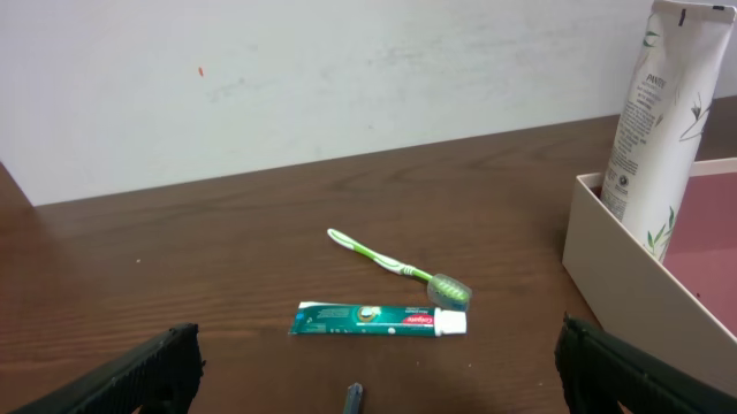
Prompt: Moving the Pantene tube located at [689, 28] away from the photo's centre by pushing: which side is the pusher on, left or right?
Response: left

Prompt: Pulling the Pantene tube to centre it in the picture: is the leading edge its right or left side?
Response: left

